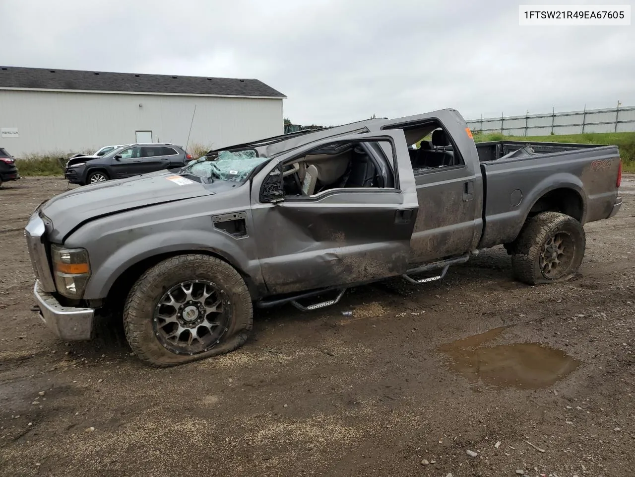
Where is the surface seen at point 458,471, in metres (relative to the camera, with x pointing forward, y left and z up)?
(2.38, -0.73, -1.20)

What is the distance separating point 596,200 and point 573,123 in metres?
34.3

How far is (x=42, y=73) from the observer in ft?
94.1

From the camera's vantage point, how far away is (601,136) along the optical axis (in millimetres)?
26594

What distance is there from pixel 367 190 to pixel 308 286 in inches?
38.0

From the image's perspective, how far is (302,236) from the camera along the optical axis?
3812mm

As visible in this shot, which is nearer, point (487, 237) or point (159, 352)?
point (159, 352)

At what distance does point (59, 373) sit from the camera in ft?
11.2

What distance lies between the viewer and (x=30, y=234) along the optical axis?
334 cm

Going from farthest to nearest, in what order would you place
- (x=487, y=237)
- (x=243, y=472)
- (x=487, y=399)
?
(x=487, y=237) > (x=487, y=399) > (x=243, y=472)

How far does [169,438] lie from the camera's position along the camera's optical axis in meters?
2.67

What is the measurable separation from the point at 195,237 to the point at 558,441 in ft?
8.74

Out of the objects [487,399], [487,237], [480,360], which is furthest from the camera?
[487,237]

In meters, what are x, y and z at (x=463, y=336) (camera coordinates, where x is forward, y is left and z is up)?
(4.04, -1.27, -0.85)

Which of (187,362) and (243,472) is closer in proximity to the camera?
(243,472)

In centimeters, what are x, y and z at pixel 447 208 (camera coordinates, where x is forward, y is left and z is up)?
(455, -128, 29)

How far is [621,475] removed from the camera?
234cm

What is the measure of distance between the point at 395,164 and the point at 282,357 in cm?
195

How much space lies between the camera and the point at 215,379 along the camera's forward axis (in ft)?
10.9

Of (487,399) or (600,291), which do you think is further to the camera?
(600,291)

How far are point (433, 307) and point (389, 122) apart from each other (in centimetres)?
190

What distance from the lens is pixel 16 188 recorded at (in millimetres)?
17156

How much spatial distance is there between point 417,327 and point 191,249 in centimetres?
214
